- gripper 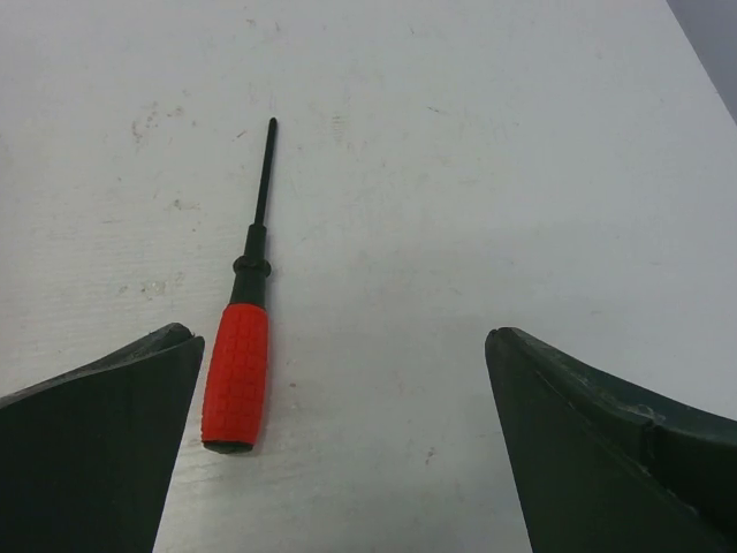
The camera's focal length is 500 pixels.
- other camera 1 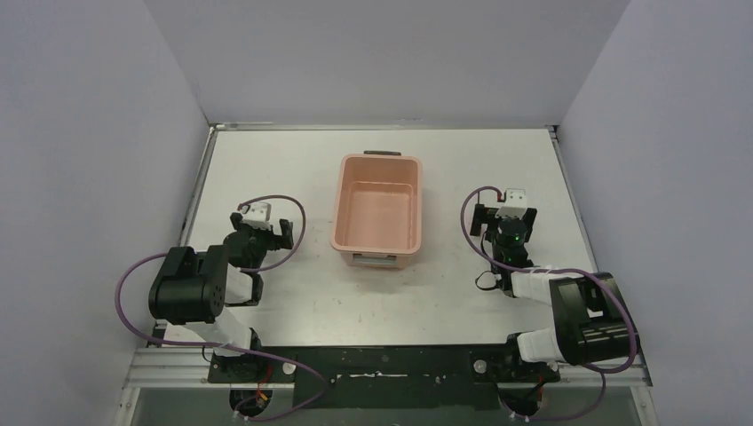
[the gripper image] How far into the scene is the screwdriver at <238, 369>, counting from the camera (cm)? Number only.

18.7

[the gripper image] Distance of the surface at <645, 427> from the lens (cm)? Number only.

7.7

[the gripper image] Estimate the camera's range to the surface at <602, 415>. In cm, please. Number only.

8.6

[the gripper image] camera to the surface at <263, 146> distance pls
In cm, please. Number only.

25.5

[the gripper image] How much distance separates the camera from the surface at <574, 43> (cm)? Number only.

31.2

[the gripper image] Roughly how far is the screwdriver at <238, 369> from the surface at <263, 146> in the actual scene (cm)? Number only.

12.2

